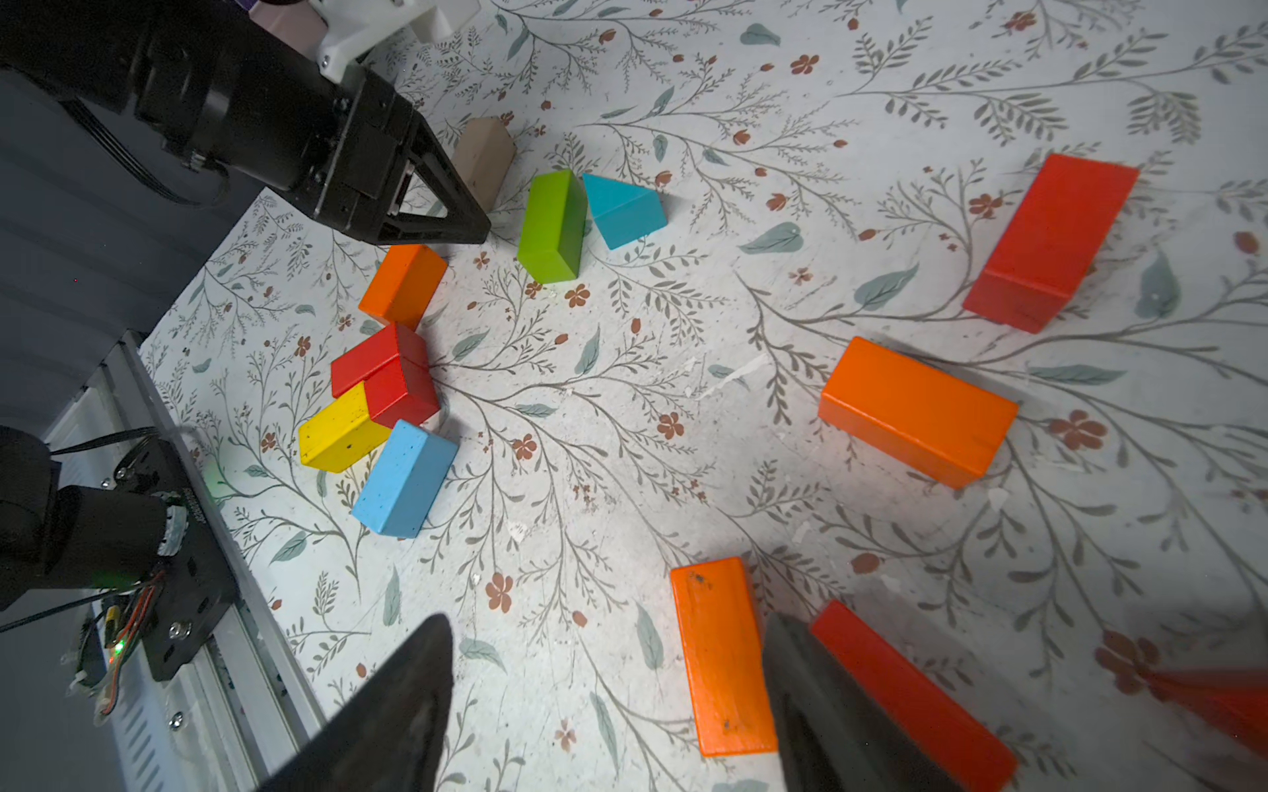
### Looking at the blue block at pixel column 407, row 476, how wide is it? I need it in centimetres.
3.7 cm.

